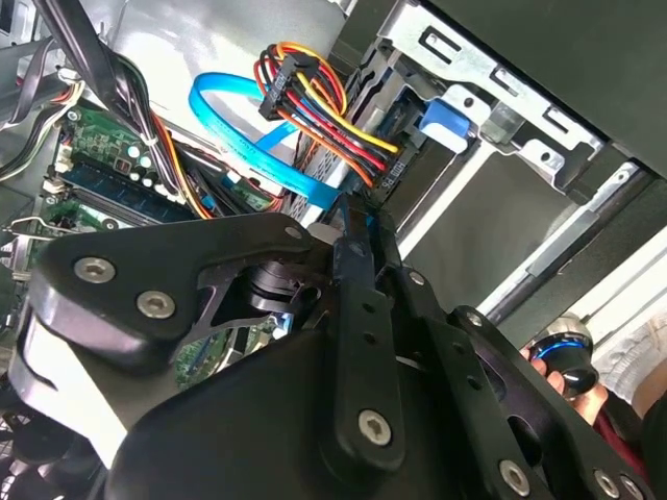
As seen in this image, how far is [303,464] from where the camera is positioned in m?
0.061

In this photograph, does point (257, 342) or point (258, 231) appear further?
point (257, 342)

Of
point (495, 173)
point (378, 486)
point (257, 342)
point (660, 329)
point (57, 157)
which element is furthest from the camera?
point (660, 329)

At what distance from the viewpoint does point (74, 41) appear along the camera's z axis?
15.7 cm

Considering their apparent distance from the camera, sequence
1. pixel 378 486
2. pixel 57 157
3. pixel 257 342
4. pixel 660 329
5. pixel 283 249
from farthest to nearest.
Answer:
pixel 660 329 > pixel 257 342 > pixel 57 157 > pixel 283 249 > pixel 378 486

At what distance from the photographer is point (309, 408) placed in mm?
69

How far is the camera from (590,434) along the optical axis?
0.089 m

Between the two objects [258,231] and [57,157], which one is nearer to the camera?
[258,231]

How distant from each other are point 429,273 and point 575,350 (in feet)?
0.731

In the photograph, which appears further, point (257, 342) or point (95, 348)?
point (257, 342)

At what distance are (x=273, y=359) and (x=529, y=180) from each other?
0.175 meters

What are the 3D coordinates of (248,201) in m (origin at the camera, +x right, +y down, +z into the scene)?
(-0.054, -0.030, 0.269)

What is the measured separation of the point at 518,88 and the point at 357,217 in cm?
6.2

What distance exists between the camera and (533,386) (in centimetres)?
9.9

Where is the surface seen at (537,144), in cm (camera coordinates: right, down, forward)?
(7.2, -3.6, 14.4)

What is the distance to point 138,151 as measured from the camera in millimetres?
284

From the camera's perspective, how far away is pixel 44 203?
31.1cm

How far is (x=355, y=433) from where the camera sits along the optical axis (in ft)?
0.198

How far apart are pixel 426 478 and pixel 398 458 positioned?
0.011 meters

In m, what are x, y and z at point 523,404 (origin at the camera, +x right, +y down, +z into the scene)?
(0.046, 0.038, 0.099)

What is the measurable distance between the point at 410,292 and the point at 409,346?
1.8 cm

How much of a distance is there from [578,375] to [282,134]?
0.350 m

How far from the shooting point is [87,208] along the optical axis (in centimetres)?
31.6
